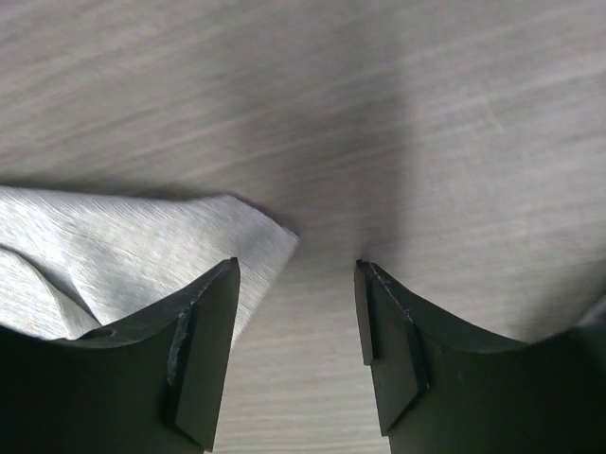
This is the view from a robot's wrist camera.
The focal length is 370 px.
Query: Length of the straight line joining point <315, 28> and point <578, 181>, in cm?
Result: The distance is about 10.3 cm.
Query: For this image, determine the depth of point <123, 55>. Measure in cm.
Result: It's about 13.7 cm away.
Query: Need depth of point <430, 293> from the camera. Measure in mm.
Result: About 151 mm.
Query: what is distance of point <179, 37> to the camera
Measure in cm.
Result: Roughly 13.1 cm.
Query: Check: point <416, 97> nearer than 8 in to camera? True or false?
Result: True.
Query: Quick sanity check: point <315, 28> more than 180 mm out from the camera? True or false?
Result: False.
